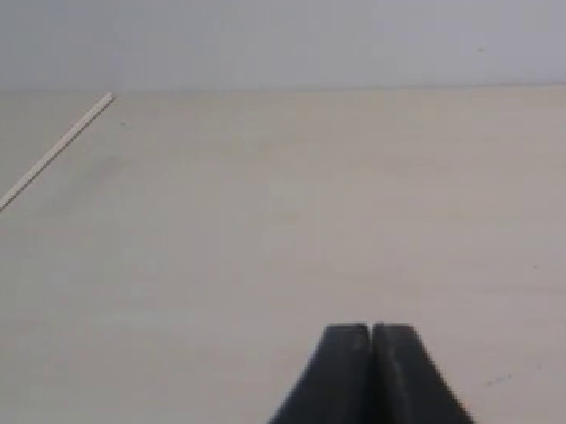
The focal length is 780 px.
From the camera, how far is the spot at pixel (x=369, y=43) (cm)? approximately 67.7 cm
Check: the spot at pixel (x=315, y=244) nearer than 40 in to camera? yep
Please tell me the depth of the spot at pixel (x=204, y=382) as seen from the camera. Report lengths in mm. approximately 410 mm
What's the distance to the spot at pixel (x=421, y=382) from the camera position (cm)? approximately 9.6 cm
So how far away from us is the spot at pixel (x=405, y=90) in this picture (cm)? approximately 68.5 cm
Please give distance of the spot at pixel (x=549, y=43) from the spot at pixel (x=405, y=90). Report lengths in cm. approximately 13.1 cm
